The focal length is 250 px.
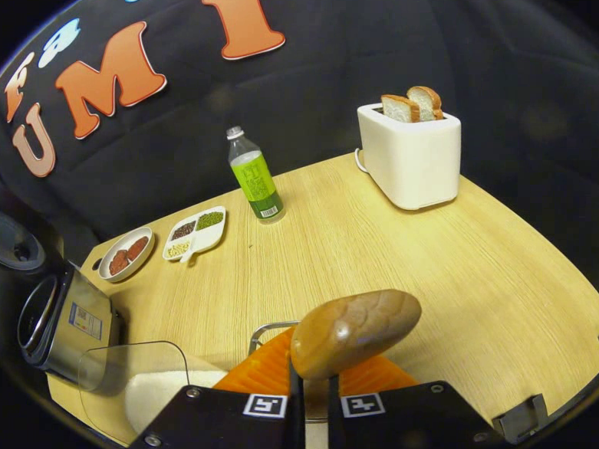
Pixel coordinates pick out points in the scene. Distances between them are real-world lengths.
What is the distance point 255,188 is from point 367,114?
254mm

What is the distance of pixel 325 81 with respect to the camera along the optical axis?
1.762ft

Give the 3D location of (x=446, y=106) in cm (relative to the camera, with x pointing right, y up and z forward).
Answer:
(46.2, 42.3, 59.0)

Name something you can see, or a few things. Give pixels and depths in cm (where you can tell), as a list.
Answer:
- round dish [125, 253]: 55.2 cm
- wire chopstick holder [271, 328]
- white toaster [413, 157]: 30.4 cm
- wooden table [470, 270]: 25.5 cm
- green bottle [253, 178]: 42.4 cm
- rice cooker [63, 322]

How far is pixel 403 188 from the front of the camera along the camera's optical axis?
1.144ft

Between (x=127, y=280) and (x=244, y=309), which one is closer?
(x=244, y=309)

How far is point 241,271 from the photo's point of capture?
1.303ft

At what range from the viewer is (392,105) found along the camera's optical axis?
0.334 m

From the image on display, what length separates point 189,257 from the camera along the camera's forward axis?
1.450 feet

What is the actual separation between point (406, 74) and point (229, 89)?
1.607 feet

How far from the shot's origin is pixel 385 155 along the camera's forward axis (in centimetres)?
35.3

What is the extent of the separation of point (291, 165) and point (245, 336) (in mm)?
537

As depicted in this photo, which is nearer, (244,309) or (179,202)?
(244,309)

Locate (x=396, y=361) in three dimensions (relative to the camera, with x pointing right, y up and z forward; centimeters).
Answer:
(9.8, -16.1, 20.2)

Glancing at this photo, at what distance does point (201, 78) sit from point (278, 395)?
684 mm

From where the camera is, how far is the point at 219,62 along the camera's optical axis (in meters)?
0.461

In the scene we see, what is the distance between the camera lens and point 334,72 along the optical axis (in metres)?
0.521

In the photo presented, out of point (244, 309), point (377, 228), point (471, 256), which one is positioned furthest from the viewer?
point (377, 228)
